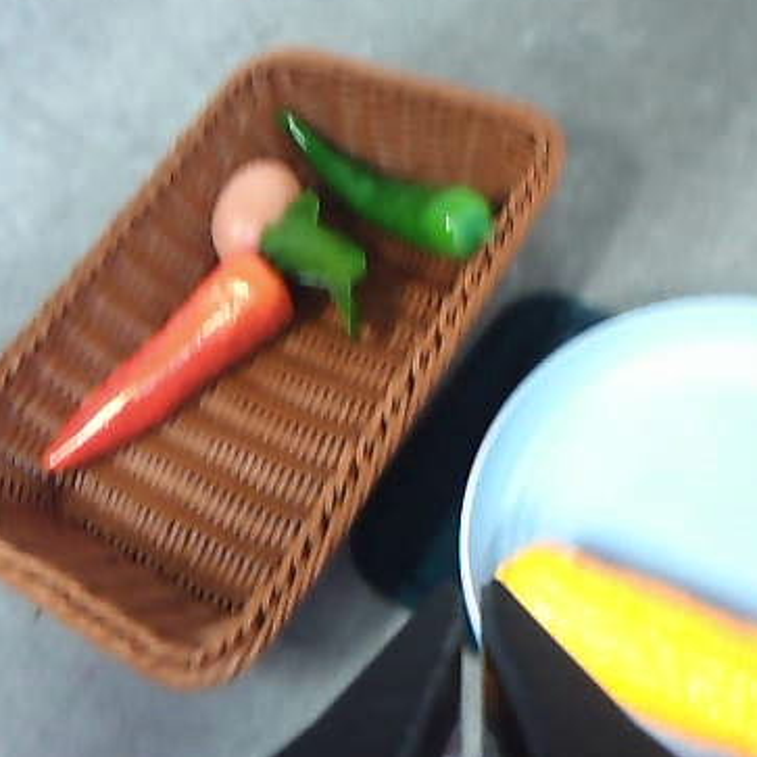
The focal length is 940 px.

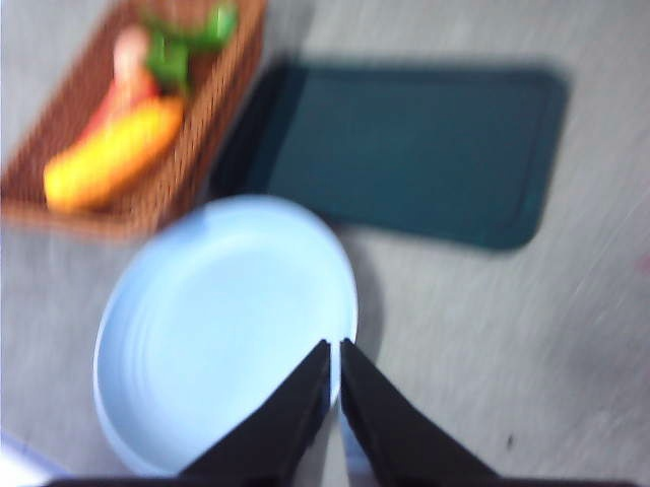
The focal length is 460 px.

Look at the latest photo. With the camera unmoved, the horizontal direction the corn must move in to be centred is right.
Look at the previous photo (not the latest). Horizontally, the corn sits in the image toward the right.
